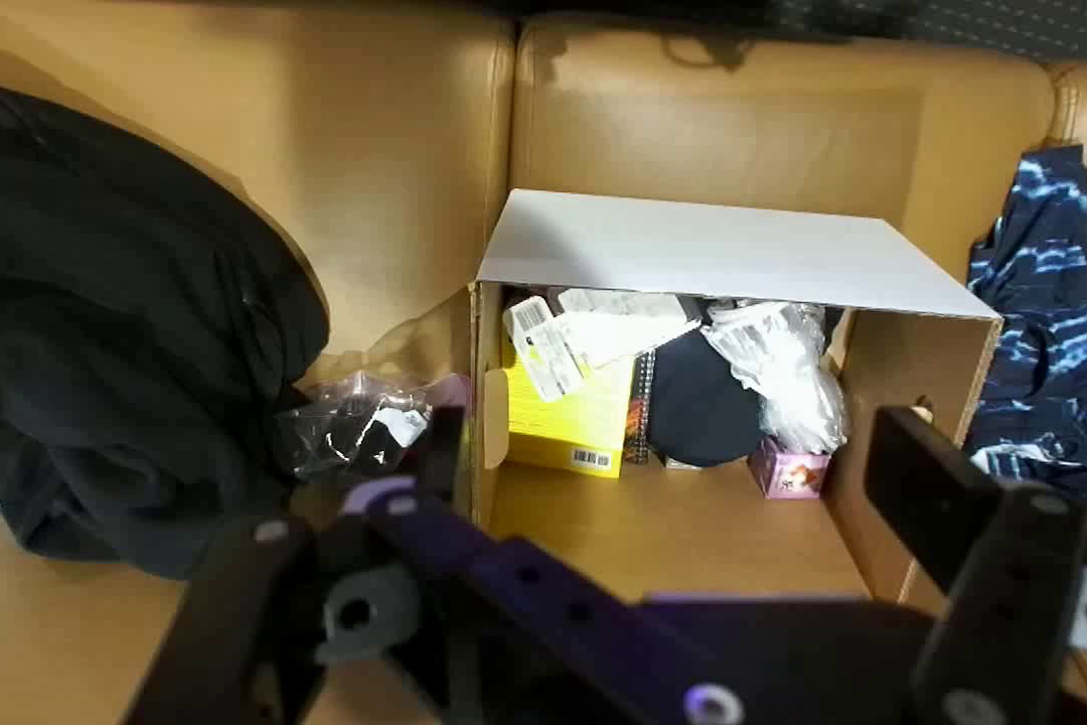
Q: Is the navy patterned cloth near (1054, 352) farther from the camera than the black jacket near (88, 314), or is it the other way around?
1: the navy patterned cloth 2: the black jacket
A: 1
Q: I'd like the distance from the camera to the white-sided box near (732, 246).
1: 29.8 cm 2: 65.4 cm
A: 2
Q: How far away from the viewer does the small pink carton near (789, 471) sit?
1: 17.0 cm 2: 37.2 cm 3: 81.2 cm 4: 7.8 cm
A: 3
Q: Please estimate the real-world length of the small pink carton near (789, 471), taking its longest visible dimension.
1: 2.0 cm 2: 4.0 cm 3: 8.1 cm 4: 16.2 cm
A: 3
